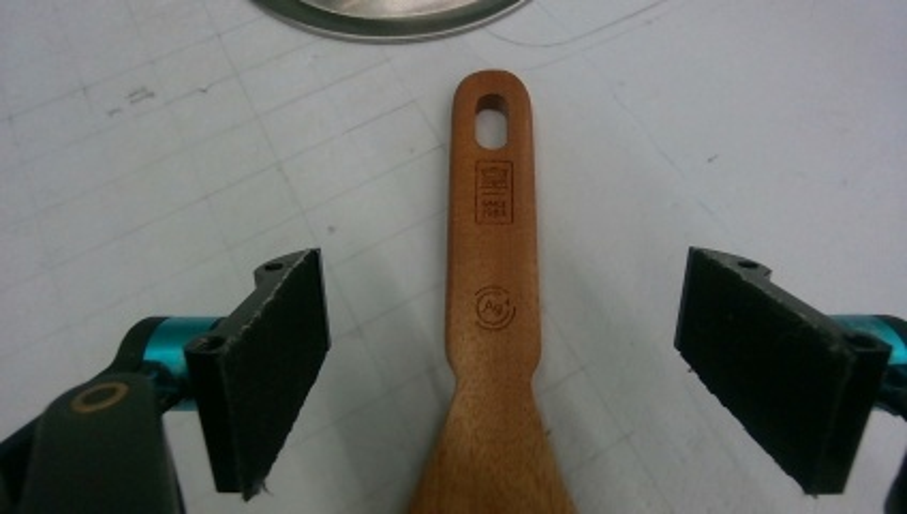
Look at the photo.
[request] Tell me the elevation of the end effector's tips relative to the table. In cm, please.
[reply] 1.8 cm.
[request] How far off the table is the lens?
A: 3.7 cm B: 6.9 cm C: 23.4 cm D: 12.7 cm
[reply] D
